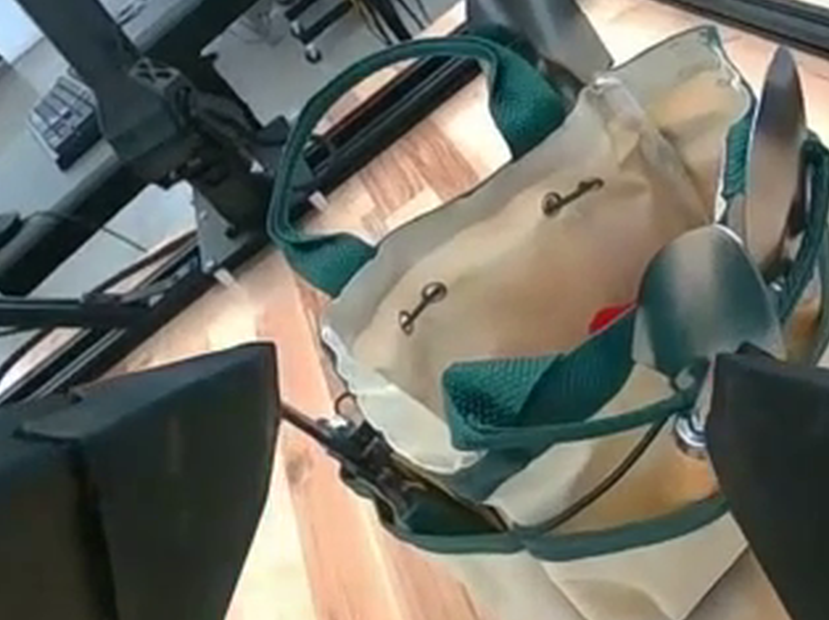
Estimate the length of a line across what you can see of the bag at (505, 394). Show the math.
Actual size ≈ 20.7 cm
Edges: (500, 619), (513, 54)
Size in the image = sqrt((513 - 500)^2 + (619 - 54)^2) = 565 px
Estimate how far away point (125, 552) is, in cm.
7.0
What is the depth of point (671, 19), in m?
0.63
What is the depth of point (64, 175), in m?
1.07
